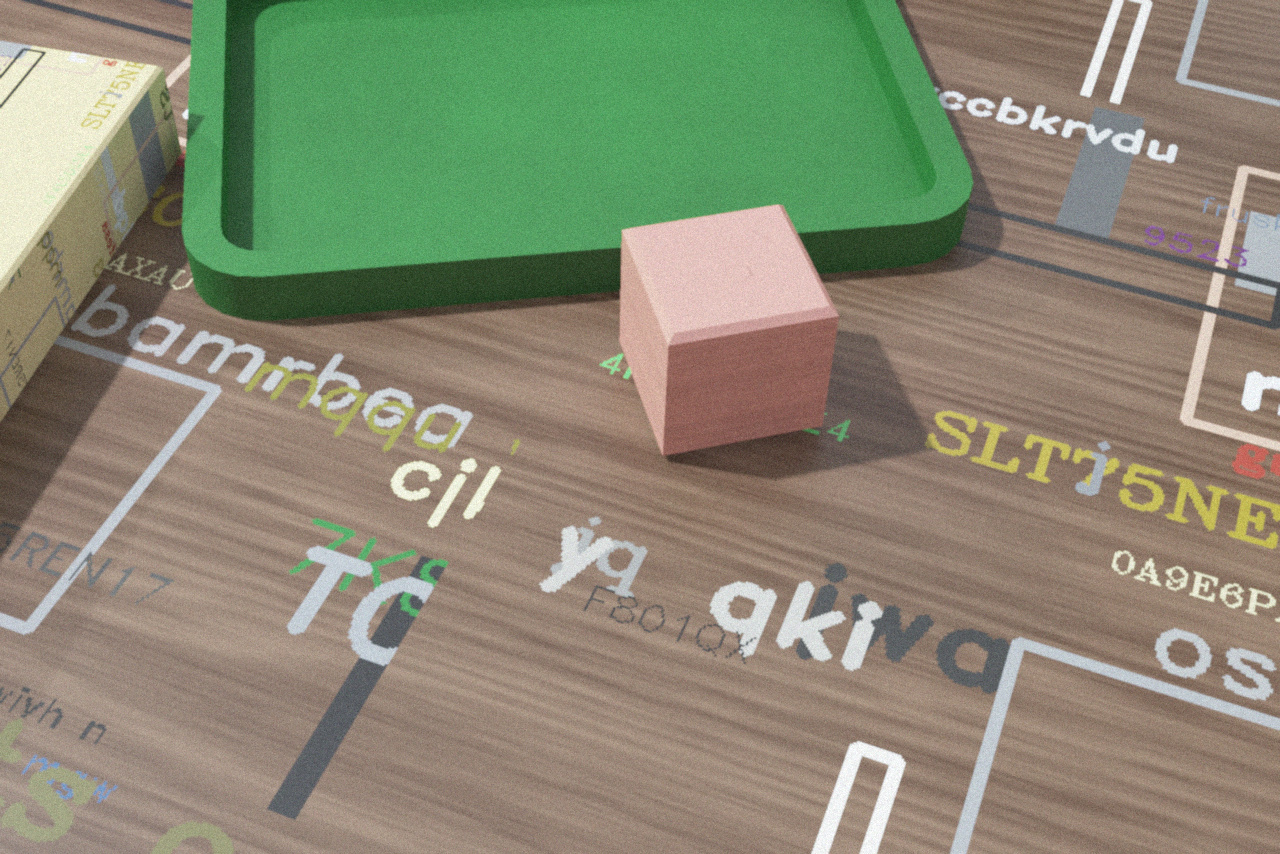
How far apart are pixel 609,219 and the block at 725,328 in real space, point to point?
Answer: approx 0.066 metres
The block at 725,328 vs pixel 609,219, which is nearer the lens?
Answer: The block at 725,328 is nearer.
Could you estimate how far pixel 438,214 is from the camera?
Answer: That's 0.334 metres.
is pixel 625,222 nearer to camera compared to pixel 6,30
Answer: Yes.
I'm checking: pixel 390,175 further than 0.16 metres from the camera?
Answer: Yes.
Give me the range from the camera to pixel 659,474.
Answer: Estimated at 0.293 metres.
I need the actual distance from pixel 659,474 to pixel 28,38, not the on-screen one.
Answer: The distance is about 0.188 metres.
